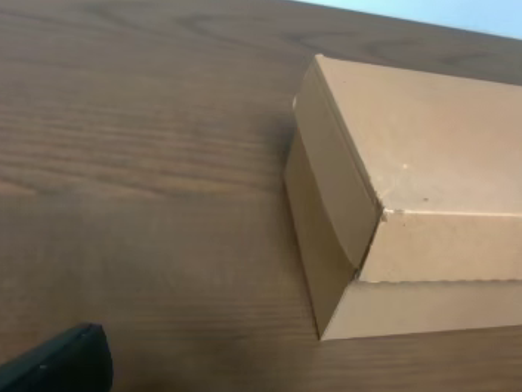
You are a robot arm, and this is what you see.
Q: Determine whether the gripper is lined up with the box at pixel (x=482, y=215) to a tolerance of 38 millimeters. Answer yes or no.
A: no
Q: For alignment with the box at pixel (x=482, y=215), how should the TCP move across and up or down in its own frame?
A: right by 68 millimeters, down by 32 millimeters
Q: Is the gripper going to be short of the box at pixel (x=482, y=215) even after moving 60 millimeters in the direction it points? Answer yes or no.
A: yes
